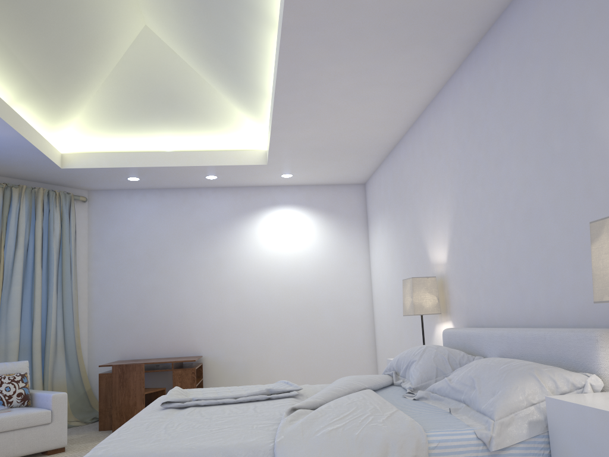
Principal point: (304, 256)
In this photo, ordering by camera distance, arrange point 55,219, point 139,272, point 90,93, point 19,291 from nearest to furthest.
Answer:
point 90,93
point 19,291
point 55,219
point 139,272

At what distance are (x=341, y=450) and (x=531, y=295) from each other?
147 cm

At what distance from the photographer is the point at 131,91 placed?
481 centimetres

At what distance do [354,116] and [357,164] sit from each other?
4.26 ft

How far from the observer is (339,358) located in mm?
5963

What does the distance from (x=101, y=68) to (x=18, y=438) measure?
3028 mm

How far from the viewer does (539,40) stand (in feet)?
8.22

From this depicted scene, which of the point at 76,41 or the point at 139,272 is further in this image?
the point at 139,272

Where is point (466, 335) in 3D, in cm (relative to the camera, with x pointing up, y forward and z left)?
(-46, 307, -94)

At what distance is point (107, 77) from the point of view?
4.67 meters

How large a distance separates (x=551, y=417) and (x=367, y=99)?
271 centimetres

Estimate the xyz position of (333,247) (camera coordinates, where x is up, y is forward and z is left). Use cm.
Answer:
(11, 613, -34)

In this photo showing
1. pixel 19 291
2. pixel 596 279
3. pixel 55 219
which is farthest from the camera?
pixel 55 219

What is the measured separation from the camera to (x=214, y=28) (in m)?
3.81

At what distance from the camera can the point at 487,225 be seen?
3.11m

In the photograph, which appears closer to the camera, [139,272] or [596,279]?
[596,279]

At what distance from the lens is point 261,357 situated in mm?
5878

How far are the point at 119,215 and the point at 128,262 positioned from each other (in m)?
0.54

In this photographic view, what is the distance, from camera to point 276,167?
5427mm

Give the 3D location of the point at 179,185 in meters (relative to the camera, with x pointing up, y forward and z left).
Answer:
(0.80, 5.93, 1.41)

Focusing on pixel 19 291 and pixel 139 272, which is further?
pixel 139 272

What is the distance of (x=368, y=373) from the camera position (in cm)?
598

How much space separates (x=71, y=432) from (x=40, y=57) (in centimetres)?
327
